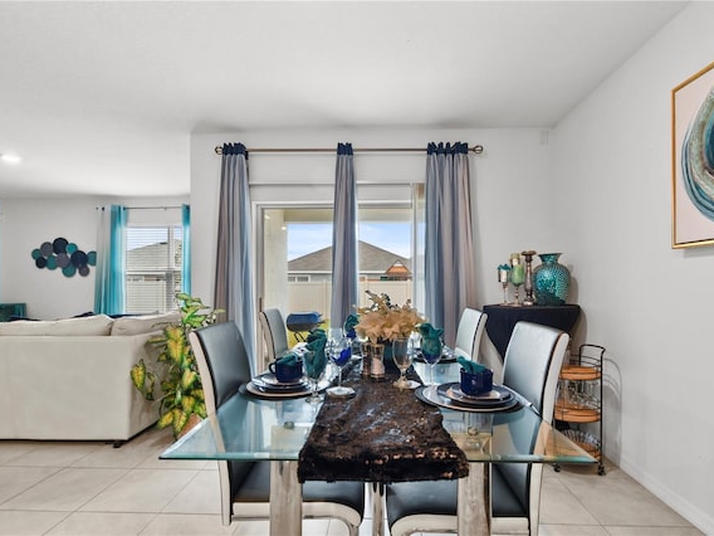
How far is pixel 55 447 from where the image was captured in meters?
2.98

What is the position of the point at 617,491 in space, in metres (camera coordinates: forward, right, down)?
(2.27, 1.46, 1.25)

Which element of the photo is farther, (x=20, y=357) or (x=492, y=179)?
(x=492, y=179)

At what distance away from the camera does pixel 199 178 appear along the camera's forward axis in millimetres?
3742

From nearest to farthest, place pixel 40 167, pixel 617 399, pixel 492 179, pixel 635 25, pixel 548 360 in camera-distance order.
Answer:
pixel 548 360
pixel 635 25
pixel 617 399
pixel 492 179
pixel 40 167

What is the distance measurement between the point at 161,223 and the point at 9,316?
2462 millimetres

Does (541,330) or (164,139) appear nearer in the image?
(541,330)

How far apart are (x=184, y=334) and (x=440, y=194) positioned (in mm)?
2352

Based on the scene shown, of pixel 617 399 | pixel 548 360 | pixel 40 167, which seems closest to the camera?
pixel 548 360

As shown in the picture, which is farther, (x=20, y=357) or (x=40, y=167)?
(x=40, y=167)

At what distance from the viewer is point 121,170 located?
5.02 metres

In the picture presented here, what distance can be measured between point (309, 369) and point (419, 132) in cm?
279

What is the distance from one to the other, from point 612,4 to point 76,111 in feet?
12.2

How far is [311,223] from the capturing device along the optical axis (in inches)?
154

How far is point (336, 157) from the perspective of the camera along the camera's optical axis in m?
3.69

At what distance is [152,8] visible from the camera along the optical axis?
205cm

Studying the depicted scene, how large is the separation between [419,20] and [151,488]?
117 inches

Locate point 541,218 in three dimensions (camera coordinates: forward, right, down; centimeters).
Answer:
(359, 163, -44)

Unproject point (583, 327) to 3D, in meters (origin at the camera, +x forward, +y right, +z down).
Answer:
(3.03, 1.70, 0.45)

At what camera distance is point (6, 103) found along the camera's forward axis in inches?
124

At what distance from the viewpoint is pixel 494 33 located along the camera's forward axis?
2.22 metres

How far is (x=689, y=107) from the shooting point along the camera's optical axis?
194cm

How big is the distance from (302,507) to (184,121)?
10.6ft
